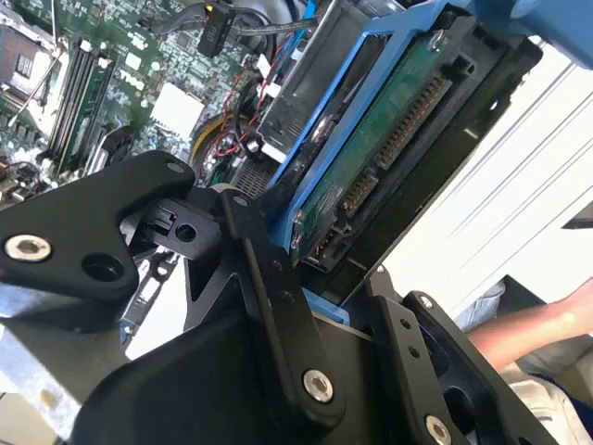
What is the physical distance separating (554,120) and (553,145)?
0.090 feet

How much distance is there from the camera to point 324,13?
241mm

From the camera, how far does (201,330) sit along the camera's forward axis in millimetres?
74

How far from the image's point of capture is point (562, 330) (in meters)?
0.701

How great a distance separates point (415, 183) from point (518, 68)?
37 mm

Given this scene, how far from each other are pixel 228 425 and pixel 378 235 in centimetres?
6.8

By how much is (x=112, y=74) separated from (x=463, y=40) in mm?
392

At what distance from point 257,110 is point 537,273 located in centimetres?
61.1

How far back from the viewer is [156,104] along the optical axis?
39.2 centimetres

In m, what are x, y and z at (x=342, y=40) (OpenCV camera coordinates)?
(0.035, -0.130, 0.264)

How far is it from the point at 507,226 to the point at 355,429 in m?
0.470

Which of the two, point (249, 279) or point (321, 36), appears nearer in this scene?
point (249, 279)

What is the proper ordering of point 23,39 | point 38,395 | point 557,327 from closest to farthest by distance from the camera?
point 38,395
point 23,39
point 557,327

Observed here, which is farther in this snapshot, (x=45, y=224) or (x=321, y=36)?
(x=321, y=36)

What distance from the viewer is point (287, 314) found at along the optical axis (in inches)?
3.10

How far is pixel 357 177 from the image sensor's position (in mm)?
107

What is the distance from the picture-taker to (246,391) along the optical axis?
67mm

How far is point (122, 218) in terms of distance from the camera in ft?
0.272

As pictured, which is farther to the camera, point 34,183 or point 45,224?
point 34,183

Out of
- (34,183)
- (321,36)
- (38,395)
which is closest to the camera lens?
(38,395)

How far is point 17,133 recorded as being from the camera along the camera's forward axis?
16.69 inches

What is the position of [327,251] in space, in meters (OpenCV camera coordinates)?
(0.010, 0.010, 0.115)

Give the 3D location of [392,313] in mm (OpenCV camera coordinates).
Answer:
(28, 26, 104)
